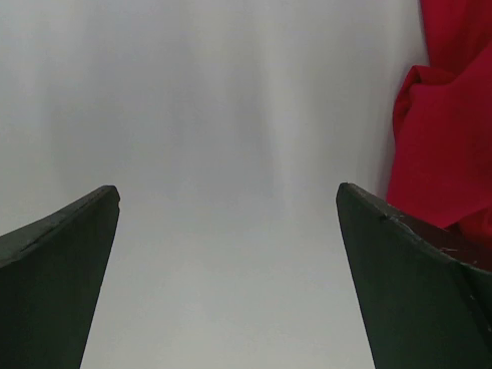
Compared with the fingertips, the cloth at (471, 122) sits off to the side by 0.175 metres to the right.
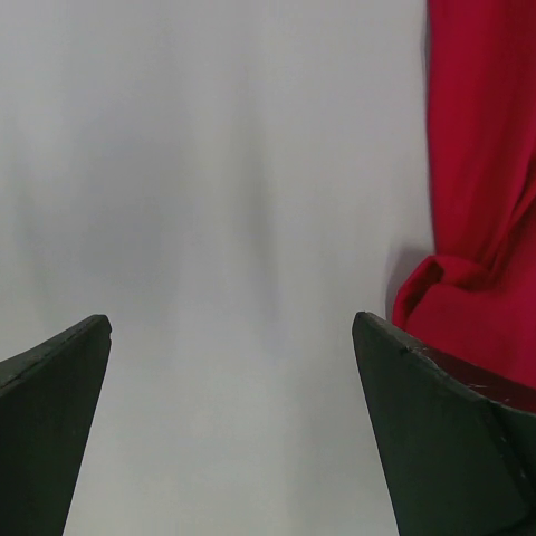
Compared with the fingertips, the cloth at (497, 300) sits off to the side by 0.165 metres to the right.
